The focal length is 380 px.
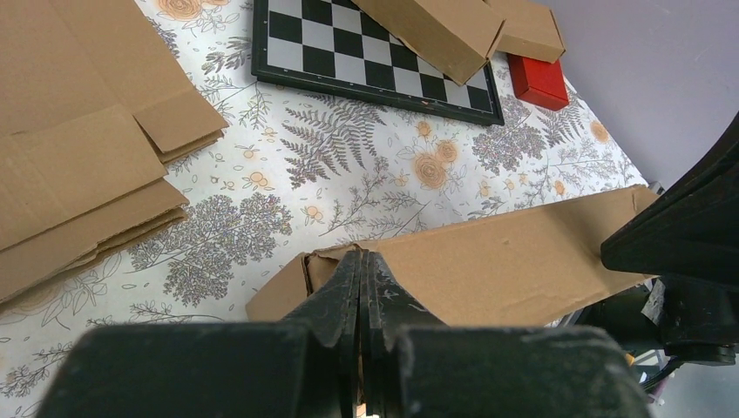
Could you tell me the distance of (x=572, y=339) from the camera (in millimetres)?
32

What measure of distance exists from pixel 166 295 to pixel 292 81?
23.0 cm

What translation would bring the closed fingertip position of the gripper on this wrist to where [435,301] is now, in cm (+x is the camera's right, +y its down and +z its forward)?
(2.9, 1.9, 1.0)

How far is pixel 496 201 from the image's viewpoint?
1.511 feet

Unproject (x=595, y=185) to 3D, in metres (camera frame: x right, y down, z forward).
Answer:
(0.336, -0.041, 0.556)

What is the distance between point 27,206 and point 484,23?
47.7cm

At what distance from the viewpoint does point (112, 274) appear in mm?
274

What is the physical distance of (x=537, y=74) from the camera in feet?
1.80

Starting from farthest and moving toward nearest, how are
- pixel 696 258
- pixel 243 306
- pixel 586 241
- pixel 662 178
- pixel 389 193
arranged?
1. pixel 662 178
2. pixel 389 193
3. pixel 243 306
4. pixel 586 241
5. pixel 696 258

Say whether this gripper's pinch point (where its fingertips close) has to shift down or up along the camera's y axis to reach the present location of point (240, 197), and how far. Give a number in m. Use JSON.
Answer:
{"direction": "up", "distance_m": 0.033}

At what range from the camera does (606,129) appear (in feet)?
2.04

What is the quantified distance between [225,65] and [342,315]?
14.26 inches

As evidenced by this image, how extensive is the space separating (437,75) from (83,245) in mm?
398

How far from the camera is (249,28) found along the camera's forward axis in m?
0.40

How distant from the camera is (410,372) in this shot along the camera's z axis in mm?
31

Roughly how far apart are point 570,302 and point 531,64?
464 millimetres

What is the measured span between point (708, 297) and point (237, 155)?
0.46 meters

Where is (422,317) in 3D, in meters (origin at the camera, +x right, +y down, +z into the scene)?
(0.011, 0.023, 0.082)

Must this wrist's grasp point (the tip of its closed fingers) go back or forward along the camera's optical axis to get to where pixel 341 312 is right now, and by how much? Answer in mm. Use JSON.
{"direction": "back", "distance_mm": 65}

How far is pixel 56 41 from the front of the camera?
0.986ft

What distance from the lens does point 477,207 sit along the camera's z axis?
44.5 centimetres

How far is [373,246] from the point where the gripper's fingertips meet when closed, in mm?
12

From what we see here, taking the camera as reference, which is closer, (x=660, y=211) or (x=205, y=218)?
(x=660, y=211)

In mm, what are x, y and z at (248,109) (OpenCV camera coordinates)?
(-120, -102, 365)

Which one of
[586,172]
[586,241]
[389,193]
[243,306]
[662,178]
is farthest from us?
[662,178]

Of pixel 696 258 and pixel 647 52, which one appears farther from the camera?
pixel 647 52

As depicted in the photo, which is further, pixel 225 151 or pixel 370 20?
pixel 370 20
